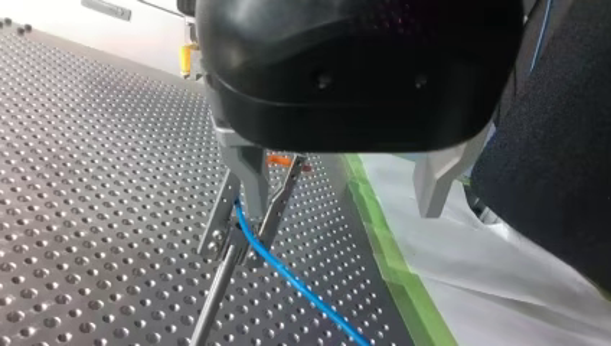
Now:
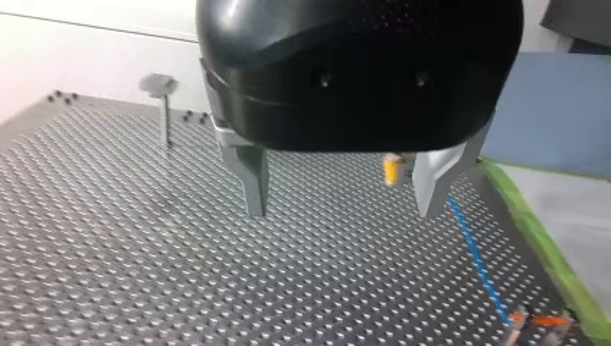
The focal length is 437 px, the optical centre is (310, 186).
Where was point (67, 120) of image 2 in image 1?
out of view
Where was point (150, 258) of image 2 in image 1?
out of view
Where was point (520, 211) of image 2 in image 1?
[357, 176]
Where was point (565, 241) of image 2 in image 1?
[391, 206]
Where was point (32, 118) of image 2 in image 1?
out of view
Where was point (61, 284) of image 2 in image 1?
out of view
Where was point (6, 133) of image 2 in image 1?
out of view
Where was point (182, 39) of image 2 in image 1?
out of view
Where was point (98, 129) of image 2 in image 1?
out of view
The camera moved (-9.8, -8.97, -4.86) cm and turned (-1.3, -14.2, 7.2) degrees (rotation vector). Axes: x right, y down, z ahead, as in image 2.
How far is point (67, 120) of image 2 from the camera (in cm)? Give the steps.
Same point in image 1: out of view, so can't triangulate
Depth by eye ≈ 73.5 cm
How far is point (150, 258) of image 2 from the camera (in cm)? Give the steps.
Same point in image 1: out of view, so can't triangulate
Depth by eye ≈ 47.3 cm
